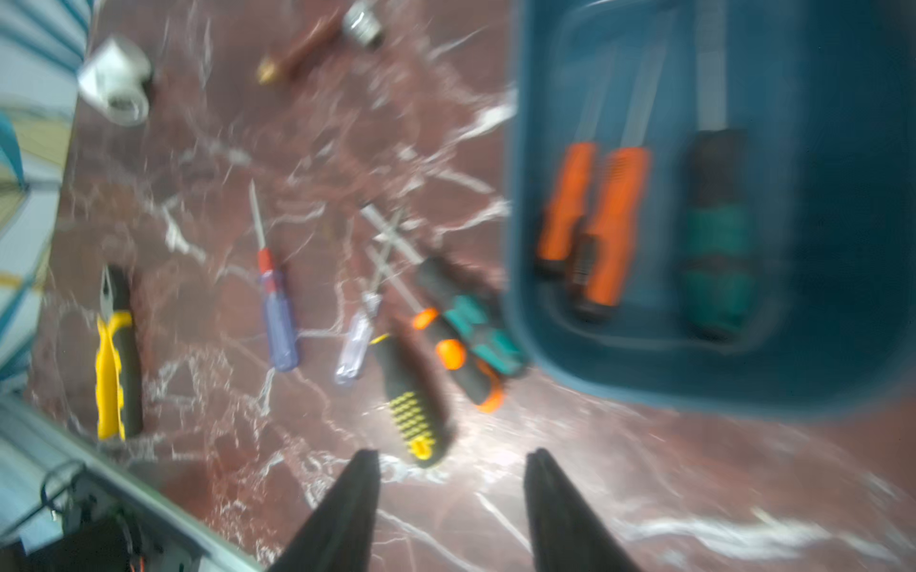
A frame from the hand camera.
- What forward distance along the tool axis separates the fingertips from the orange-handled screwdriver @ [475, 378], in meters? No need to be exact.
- around 0.10 meters
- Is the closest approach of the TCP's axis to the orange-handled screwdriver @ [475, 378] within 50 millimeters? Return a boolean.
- false
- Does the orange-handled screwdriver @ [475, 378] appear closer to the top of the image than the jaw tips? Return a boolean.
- true
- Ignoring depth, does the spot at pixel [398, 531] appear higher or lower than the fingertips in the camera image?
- lower
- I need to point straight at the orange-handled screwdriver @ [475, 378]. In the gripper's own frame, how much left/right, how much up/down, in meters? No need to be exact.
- right 0.02 meters; down 0.06 meters
